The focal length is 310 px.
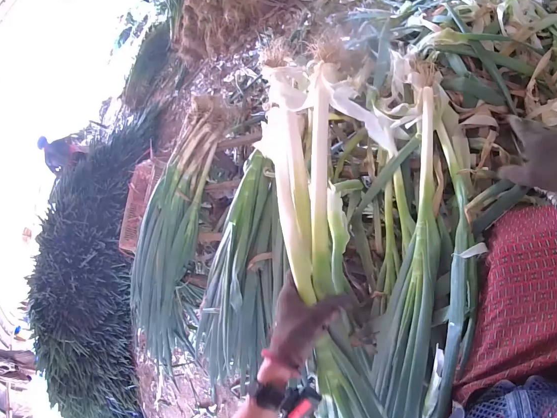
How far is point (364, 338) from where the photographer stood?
58.2 cm

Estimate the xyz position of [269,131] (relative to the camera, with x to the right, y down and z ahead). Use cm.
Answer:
(-1.7, -12.6, 49.8)

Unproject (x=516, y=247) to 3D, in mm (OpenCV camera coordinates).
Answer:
(339, 59, 346)

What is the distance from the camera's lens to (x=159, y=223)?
1.104 m

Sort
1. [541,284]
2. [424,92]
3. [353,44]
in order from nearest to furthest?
[541,284] < [424,92] < [353,44]

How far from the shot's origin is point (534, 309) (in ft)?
0.985

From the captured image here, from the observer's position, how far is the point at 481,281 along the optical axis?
0.406 m

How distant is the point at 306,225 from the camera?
426mm

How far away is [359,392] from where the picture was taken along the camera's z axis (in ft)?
1.163

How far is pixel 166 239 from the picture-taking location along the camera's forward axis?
3.550ft

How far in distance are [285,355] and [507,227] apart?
1.301ft

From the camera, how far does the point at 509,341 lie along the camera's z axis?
314 millimetres

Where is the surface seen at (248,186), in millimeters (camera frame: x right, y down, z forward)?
(-77, -56, 769)

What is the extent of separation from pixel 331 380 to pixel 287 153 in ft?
1.073

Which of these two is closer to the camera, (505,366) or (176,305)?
(505,366)

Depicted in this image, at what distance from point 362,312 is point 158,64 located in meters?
3.392

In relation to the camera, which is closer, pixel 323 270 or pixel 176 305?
pixel 323 270

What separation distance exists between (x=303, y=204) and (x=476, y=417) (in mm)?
352

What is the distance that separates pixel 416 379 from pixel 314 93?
493 millimetres

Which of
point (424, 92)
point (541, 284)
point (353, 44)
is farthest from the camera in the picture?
point (353, 44)

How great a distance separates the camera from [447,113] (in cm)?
57.4

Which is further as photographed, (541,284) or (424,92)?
(424,92)

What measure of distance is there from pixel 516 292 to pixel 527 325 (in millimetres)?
54
